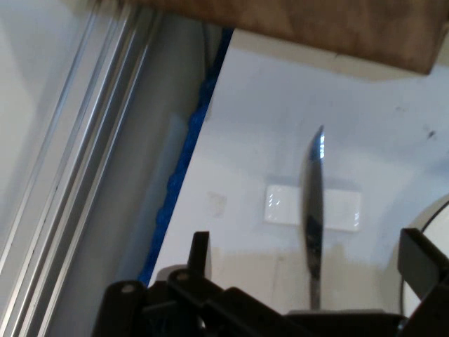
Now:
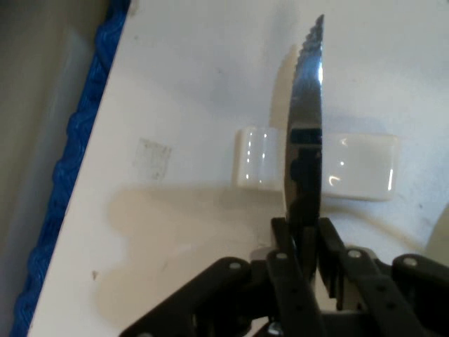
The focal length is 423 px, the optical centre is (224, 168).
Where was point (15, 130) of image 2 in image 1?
[134, 186]
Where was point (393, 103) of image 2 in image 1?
[363, 170]
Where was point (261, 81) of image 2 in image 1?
[281, 157]
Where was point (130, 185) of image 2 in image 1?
[202, 220]
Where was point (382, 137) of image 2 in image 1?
[351, 192]
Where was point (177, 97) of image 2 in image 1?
[231, 166]
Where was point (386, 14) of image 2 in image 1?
[358, 116]
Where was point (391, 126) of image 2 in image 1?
[361, 185]
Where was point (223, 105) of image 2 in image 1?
[258, 171]
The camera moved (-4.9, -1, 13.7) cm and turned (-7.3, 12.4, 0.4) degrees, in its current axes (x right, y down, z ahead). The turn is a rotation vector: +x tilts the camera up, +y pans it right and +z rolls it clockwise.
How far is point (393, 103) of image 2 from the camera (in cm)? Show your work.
Match in image 1: (363, 170)
Lens distortion: small
With the camera's turn undone = (363, 170) rotated by (7.3, -12.4, -0.4) degrees = (267, 116)
Disparity in x = 267 - 393 = -126 px
Pixels from centre = 267 - 224 = 43 px
Depth = (focal length * move right - pixels from centre * move ahead) / disparity = (423 * (-4.9) - 43 * 13.7) / (-126) = (-2072.7 - 589.1) / (-126) = -2661.8 / (-126) = 21.1 cm
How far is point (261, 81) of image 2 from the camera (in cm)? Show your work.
Match in image 1: (281, 157)
Lens distortion: small
With the camera's turn undone = (281, 157) rotated by (7.3, -12.4, -0.4) degrees = (189, 103)
Disparity in x = 189 - 261 = -72 px
Pixels from centre = 189 - 224 = -35 px
Depth = (focal length * move right - pixels from centre * move ahead) / disparity = (423 * (-4.9) - (-35) * 13.7) / (-72) = (-2072.7 - (-479.5)) / (-72) = -1593.2 / (-72) = 22.1 cm
